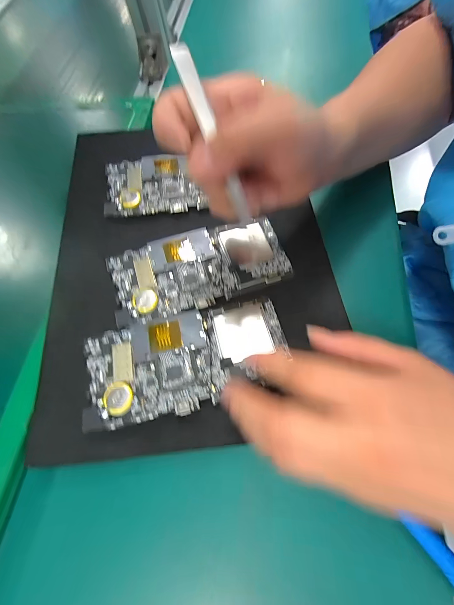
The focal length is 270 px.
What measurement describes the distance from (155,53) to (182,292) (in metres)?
0.422

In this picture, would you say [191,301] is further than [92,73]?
No

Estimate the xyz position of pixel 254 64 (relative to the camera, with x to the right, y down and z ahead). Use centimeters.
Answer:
(11.9, -102.1, 114.9)

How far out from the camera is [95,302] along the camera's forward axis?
0.396 meters

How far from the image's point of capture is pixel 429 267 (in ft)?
0.928

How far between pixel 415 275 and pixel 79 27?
46.18 inches

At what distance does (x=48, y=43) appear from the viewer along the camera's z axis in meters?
0.869

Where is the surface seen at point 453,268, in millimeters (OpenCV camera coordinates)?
(142, -22, 168)

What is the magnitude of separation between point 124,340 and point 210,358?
0.234 feet

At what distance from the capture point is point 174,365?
0.675 ft

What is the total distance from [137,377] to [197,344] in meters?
0.051

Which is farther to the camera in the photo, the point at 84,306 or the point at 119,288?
the point at 84,306

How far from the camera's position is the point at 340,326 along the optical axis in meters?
0.222

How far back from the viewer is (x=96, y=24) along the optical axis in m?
0.815

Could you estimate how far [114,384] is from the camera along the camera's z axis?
0.648 feet

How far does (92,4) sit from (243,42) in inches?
22.32

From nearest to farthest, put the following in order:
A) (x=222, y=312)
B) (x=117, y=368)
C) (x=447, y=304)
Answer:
(x=117, y=368) < (x=222, y=312) < (x=447, y=304)

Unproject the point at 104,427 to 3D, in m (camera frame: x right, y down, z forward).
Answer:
(-0.086, 0.088, 0.188)

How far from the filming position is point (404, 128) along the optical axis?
0.231 m

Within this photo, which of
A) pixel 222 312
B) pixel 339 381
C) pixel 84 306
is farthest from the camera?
pixel 84 306

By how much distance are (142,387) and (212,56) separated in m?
1.334

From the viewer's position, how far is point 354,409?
132 millimetres

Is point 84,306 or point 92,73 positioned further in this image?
point 92,73
